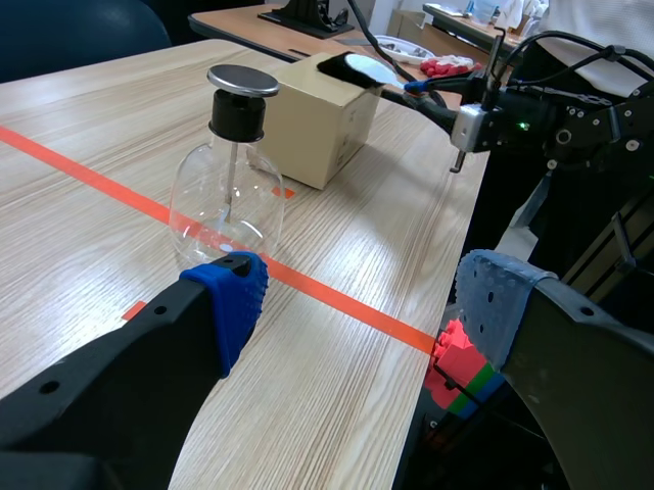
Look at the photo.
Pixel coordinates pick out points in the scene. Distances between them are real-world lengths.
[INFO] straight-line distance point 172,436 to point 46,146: 45.0cm.
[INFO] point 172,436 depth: 9.0cm.
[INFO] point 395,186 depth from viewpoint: 52.2cm.
